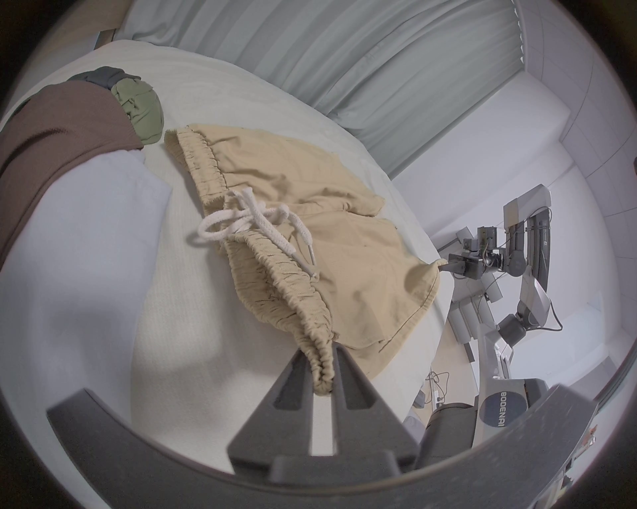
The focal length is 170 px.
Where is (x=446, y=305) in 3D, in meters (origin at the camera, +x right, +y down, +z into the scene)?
(0.473, 0.188, 0.532)

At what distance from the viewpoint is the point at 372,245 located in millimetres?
323

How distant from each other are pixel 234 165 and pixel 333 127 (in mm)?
1054

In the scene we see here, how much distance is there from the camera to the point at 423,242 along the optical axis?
0.742 m

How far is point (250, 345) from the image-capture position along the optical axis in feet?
0.377

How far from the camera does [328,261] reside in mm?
205

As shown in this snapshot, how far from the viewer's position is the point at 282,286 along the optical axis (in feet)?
0.283

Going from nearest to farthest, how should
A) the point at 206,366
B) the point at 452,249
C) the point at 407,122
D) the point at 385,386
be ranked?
the point at 206,366 < the point at 385,386 < the point at 407,122 < the point at 452,249

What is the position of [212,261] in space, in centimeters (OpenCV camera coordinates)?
(-8.8, 0.6, 13.0)

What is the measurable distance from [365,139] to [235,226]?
5.712ft

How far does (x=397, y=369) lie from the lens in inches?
8.11

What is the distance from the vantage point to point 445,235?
1.970 m

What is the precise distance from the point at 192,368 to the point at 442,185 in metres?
2.469

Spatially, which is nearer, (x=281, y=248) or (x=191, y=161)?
(x=281, y=248)

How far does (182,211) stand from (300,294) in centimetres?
13.8

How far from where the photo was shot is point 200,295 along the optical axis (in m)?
0.111

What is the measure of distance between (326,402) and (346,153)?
77.5 cm

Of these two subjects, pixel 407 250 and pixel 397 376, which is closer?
pixel 397 376

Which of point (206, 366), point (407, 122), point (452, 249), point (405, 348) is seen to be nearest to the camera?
point (206, 366)

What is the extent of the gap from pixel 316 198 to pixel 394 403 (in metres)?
0.302

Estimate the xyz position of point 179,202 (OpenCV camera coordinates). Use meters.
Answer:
(-0.132, -0.050, 0.132)

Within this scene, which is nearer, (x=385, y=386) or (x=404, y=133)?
(x=385, y=386)

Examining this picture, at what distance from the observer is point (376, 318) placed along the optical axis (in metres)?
0.202
